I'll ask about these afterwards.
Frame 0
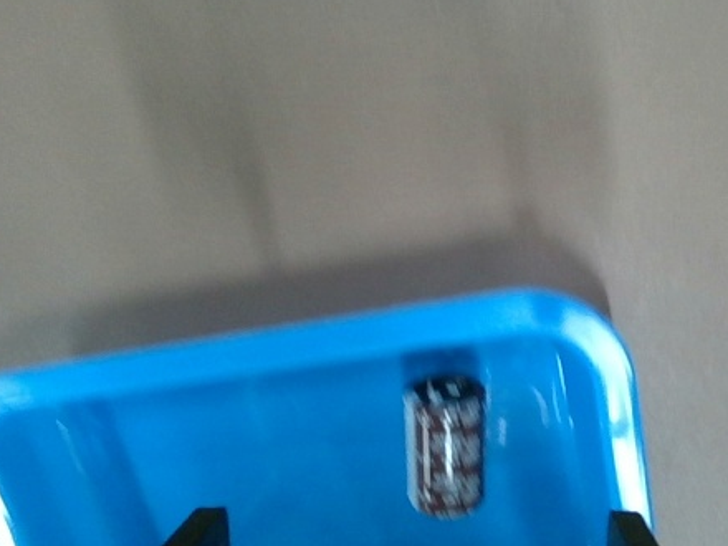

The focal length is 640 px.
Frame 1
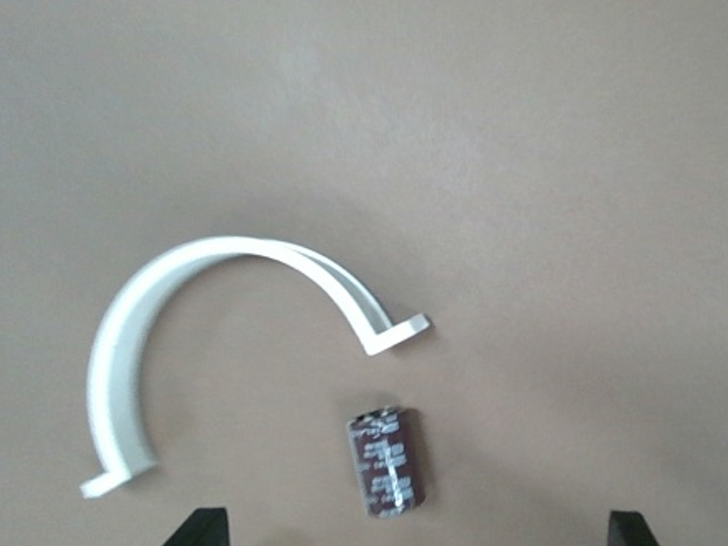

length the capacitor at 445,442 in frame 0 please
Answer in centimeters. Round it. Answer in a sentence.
End to end, the capacitor at 445,442 in frame 0 spans about 5 cm.
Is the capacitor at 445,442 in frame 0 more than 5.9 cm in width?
No.
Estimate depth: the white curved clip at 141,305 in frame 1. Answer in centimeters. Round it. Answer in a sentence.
The depth of the white curved clip at 141,305 in frame 1 is 33 cm.
